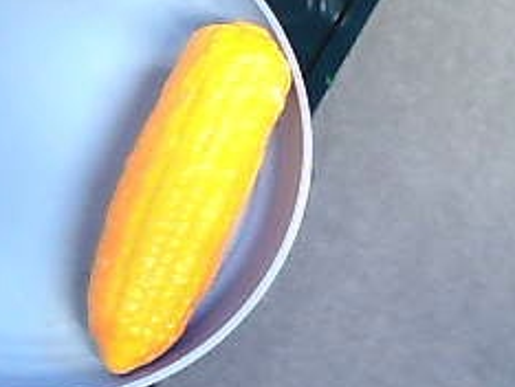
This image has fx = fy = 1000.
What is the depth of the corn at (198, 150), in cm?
38.2
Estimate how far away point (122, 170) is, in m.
0.40
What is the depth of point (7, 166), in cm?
39.5
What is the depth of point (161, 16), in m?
0.42
